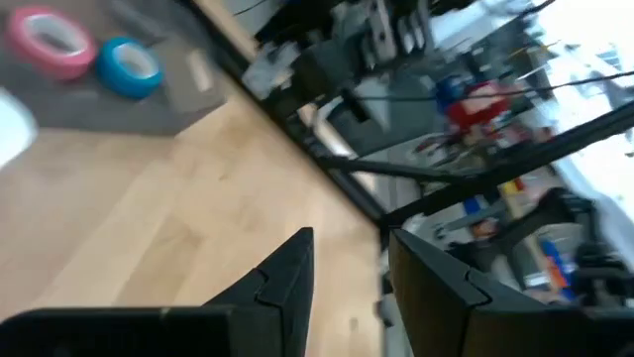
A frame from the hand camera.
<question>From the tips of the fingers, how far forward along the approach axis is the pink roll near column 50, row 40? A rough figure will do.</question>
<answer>9 inches.</answer>
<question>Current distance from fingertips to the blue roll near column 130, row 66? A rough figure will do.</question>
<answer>14 inches.</answer>
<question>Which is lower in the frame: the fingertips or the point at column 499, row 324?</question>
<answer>The point at column 499, row 324.</answer>
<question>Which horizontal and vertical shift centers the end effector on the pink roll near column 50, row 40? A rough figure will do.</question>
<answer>10 inches to the left, 3 inches up.</answer>
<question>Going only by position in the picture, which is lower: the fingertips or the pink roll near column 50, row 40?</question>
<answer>The fingertips.</answer>
